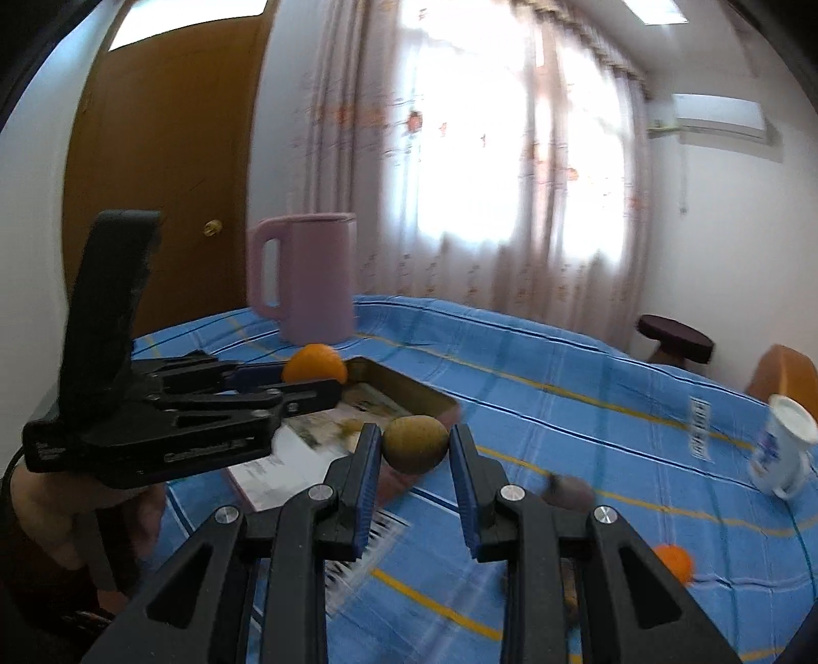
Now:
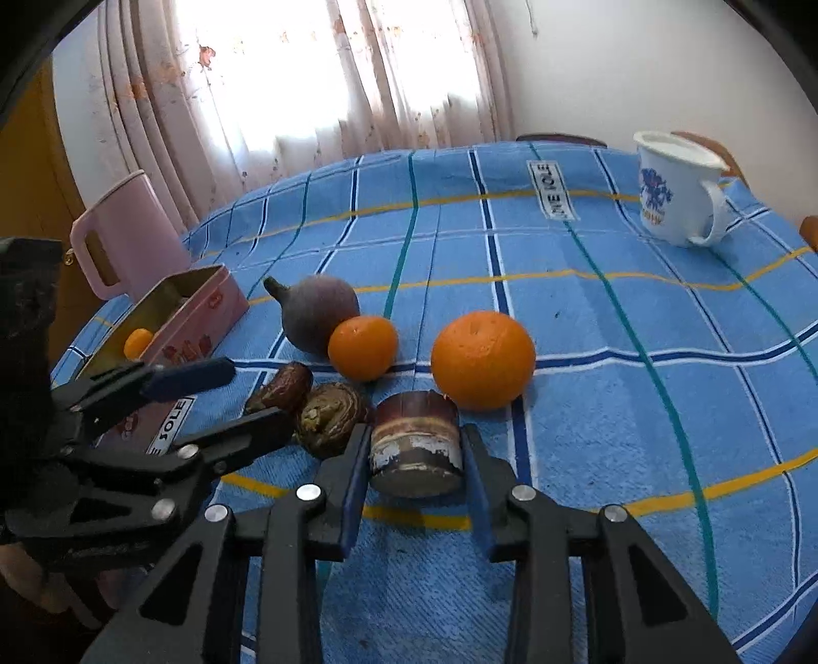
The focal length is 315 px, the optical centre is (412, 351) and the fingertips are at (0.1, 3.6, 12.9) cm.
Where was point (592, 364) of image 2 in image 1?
[706, 584]
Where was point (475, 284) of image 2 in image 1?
[648, 509]
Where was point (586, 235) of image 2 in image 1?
[713, 479]
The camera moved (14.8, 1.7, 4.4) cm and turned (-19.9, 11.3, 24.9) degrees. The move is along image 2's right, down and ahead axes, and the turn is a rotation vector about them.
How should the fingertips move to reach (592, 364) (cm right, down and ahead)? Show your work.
Same point in image 1: (706, 584)
Lens distortion: too large to triangulate
Depth by eye ≈ 14.0 cm
Right of the camera ≈ 9.1 cm
Down from the camera ≈ 0.6 cm
From the fingertips = (right, down, depth) − fingertips = (9.1, 0.6, 14.0) − (0.1, 3.6, 12.9) = (9.0, -3.0, 1.1) cm
Between the fingers? no
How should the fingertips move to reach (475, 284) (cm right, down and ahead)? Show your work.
Same point in image 1: (648, 509)
Lens distortion: too large to triangulate
Depth by eye ≈ 20.8 cm
Right of the camera ≈ 4.3 cm
Down from the camera ≈ -4.6 cm
From the fingertips = (right, down, depth) − fingertips = (4.3, -4.6, 20.8) − (0.1, 3.6, 12.9) = (4.2, -8.2, 7.9) cm
Between the fingers? no
